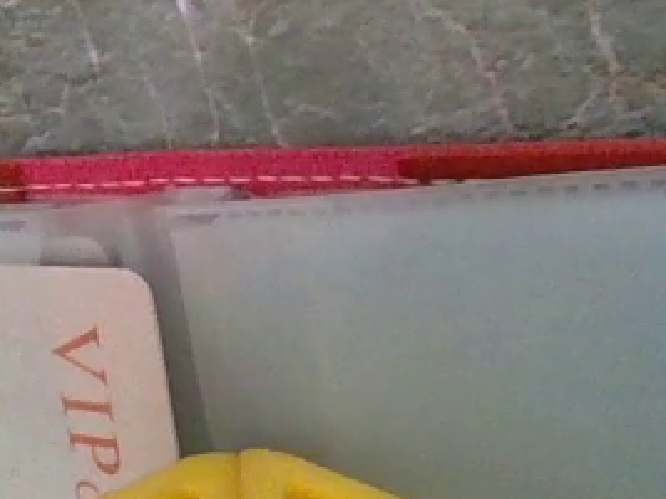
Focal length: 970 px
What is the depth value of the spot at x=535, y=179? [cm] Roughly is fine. Around 9cm.
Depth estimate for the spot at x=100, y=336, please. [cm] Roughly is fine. Around 10cm.
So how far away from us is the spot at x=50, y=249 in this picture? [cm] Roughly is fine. Around 11cm.
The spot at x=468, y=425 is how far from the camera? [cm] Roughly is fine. Around 10cm.
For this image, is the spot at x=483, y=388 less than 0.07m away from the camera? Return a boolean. False
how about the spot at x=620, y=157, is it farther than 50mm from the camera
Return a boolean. True
